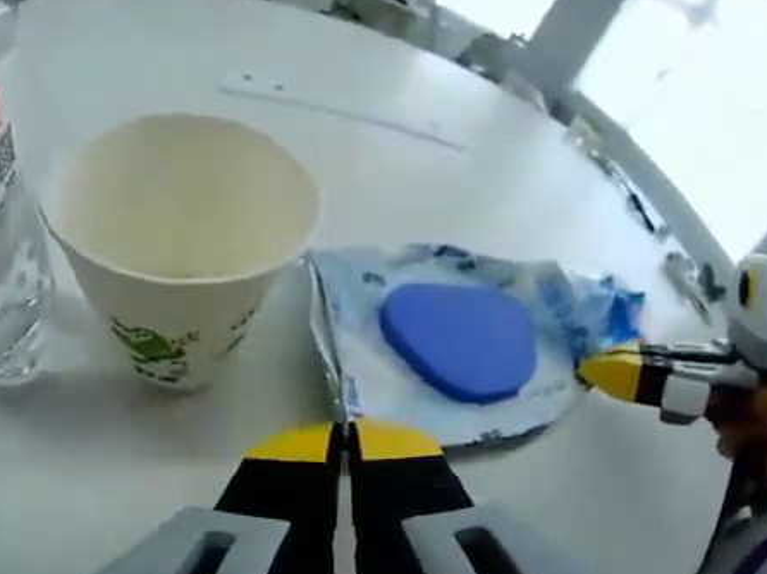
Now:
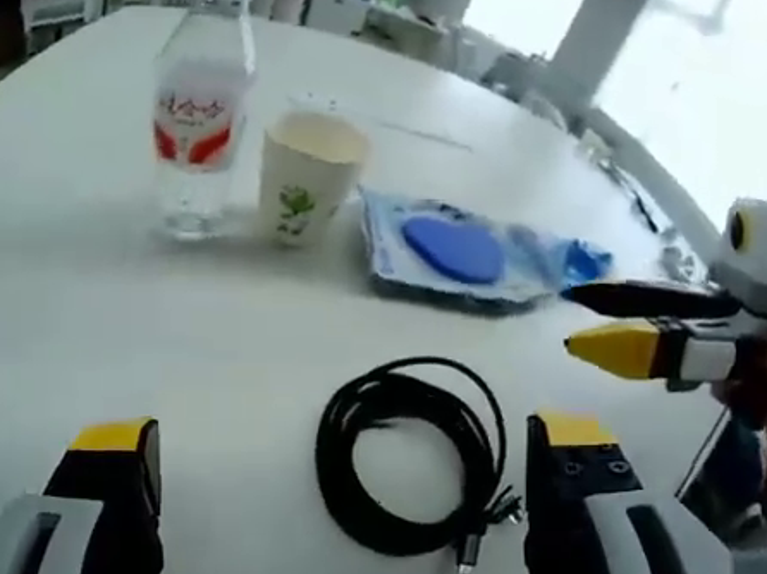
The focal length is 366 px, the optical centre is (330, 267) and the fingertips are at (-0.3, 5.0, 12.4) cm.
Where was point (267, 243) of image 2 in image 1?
[134, 386]
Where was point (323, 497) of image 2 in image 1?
out of view
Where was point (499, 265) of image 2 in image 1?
[530, 354]
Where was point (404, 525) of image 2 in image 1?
out of view
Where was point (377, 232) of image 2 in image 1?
[338, 341]
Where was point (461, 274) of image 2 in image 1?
[477, 390]
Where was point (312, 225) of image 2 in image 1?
[197, 367]
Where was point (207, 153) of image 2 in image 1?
out of view
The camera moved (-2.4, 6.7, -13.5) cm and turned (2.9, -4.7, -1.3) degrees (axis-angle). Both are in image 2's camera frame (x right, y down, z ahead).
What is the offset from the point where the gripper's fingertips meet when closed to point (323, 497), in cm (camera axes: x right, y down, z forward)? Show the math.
In image 1: out of view, so can't triangulate
Depth by eye: about 15.4 cm
Right of the camera: about -0.3 cm
Down from the camera: about 11.3 cm
From the fingertips = (right, down, depth) - fingertips = (-0.3, 11.3, 15.4) - (-0.3, 5.0, 12.4) = (0.0, 6.3, 3.0) cm
Between the fingers? no
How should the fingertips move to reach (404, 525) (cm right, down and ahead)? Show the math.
In image 1: out of view, so can't triangulate
Depth by eye: about 14.4 cm
Right of the camera: about 3.6 cm
Down from the camera: about 12.6 cm
From the fingertips = (right, down, depth) - fingertips = (3.6, 12.6, 14.4) - (-0.3, 5.0, 12.4) = (3.9, 7.6, 2.0) cm
Between the fingers? no
